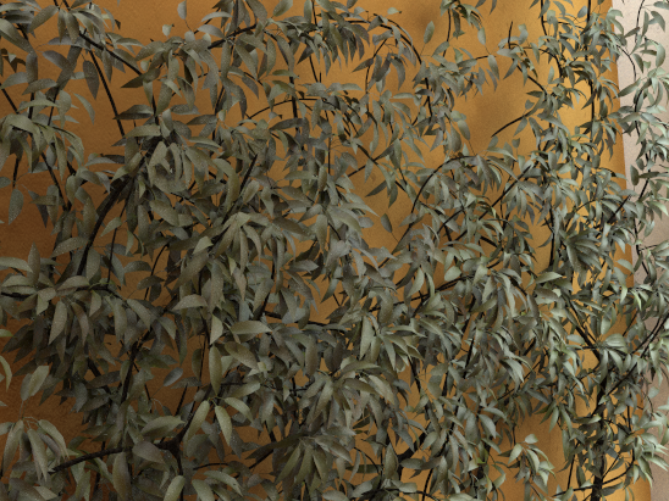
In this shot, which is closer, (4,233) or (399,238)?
(4,233)

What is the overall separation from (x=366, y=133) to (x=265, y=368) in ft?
3.37

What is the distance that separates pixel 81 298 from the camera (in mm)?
2022

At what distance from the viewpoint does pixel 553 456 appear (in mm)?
3422

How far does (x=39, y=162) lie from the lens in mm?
2187

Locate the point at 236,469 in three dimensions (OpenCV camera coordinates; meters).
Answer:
(-0.21, 0.46, 2.33)

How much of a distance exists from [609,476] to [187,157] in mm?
2101

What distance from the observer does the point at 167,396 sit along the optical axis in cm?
252

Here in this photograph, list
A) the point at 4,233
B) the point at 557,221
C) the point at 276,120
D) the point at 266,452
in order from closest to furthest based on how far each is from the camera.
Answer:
the point at 4,233, the point at 266,452, the point at 276,120, the point at 557,221

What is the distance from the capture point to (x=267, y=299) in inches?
90.2

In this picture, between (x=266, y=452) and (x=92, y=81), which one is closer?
(x=92, y=81)

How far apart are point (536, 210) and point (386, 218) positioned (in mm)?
797

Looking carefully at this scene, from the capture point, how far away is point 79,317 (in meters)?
2.00

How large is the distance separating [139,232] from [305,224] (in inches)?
28.5

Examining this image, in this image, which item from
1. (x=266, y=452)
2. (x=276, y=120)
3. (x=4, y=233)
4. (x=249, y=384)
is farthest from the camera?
(x=276, y=120)

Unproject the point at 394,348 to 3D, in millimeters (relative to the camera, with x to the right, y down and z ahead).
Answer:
(128, 205, 2292)

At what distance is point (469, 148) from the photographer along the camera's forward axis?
10.4ft

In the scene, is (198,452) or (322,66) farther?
(322,66)

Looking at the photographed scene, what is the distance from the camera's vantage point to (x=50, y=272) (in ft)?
7.02

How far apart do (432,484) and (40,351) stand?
102cm

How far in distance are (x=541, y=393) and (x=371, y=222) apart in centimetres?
89

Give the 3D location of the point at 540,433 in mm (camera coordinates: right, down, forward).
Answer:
(643, 570, 3381)

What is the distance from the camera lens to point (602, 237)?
3075mm
